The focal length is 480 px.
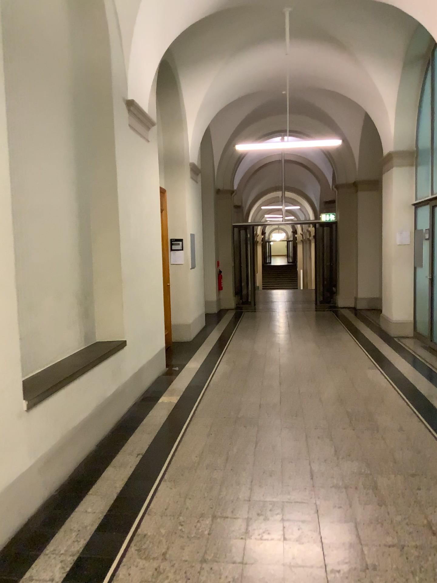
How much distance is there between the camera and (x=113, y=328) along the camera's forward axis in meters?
4.61

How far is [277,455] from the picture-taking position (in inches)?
141

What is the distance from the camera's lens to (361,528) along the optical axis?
2646 mm

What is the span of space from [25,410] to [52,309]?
1.01 metres

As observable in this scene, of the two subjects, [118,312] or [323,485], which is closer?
[323,485]

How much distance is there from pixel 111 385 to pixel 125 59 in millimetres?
3099

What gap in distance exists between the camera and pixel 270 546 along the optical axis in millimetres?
2498

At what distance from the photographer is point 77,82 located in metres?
4.36

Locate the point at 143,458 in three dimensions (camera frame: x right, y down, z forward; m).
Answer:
(-0.56, 1.29, 3.62)

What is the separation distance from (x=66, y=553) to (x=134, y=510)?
0.49 metres

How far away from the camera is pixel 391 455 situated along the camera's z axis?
353 centimetres

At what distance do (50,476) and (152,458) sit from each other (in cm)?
78

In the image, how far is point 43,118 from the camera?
356 centimetres

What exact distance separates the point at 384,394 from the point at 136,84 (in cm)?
404

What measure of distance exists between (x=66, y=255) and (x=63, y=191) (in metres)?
0.52

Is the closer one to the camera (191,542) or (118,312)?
(191,542)

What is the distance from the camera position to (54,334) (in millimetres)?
3705

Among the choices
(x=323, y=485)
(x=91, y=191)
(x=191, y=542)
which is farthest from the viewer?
(x=91, y=191)

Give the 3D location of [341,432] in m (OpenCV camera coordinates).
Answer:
(1.02, 1.21, 3.96)

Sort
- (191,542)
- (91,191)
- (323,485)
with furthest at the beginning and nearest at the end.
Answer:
(91,191) → (323,485) → (191,542)

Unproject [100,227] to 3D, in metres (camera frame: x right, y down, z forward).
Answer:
(-1.10, -0.54, 4.54)

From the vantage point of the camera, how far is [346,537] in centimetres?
257
